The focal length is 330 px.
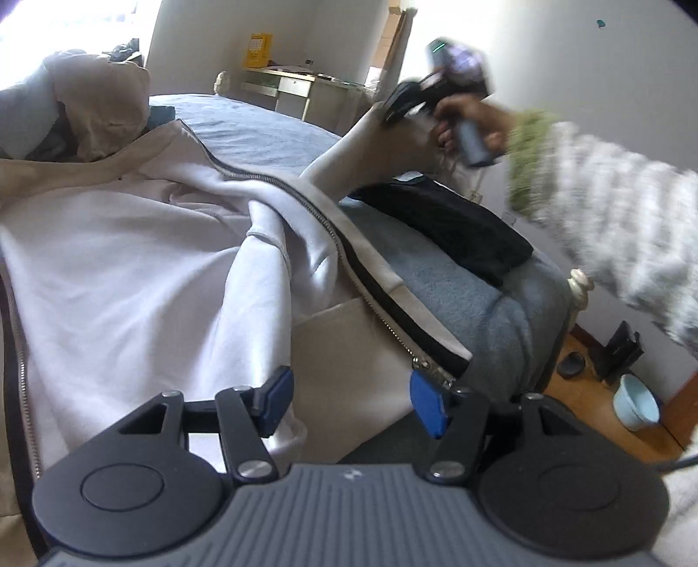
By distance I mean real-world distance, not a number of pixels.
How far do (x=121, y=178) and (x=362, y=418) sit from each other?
44.2 cm

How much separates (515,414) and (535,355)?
29.2cm

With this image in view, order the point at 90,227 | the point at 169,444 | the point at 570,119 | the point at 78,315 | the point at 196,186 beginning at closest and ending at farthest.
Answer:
the point at 169,444, the point at 78,315, the point at 90,227, the point at 196,186, the point at 570,119

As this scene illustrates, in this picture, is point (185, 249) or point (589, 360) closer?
point (185, 249)

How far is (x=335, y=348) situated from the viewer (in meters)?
0.214

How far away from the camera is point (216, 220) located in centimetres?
29.1

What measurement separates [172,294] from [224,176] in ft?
0.587

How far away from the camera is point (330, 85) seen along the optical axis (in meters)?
1.631

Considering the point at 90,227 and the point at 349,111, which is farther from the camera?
the point at 349,111

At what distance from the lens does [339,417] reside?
18.3 centimetres

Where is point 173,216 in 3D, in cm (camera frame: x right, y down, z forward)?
(-17.7, -8.2, 28.1)

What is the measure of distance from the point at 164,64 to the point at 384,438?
2.458 m

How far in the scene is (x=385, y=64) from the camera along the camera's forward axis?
1.629 metres

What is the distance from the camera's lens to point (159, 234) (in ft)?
0.867

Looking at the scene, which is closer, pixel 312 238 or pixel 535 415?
pixel 535 415

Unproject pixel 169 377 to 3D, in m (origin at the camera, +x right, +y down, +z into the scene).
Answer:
(-0.109, 0.047, 0.169)

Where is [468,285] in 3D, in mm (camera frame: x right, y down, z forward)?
(134, -16, 359)

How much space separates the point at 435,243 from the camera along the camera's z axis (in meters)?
0.424

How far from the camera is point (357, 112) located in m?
1.801

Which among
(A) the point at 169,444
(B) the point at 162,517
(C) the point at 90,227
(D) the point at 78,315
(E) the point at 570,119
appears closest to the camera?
(B) the point at 162,517

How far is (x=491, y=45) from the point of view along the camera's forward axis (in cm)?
124.9

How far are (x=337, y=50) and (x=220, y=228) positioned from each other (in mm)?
2325

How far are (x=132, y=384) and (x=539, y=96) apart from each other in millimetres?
1857
